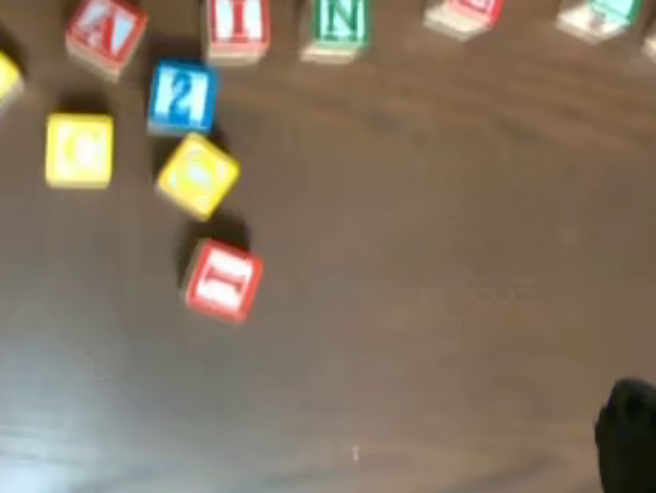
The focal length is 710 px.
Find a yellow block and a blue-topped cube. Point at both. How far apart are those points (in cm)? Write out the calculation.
Yellow block: at (199, 173), depth: about 33.9 cm
Blue-topped cube: at (186, 81), depth: about 34.0 cm
Difference across the image: about 4.4 cm
Depth difference = 34.0 - 33.9 = 0.1 cm
Total distance = sqrt(difference across the image^2 + depth difference^2) = sqrt(4.4^2 + 0.1^2) = 4.4 cm
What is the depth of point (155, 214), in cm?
36.3
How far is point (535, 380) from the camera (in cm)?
40.2
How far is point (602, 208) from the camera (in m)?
0.417
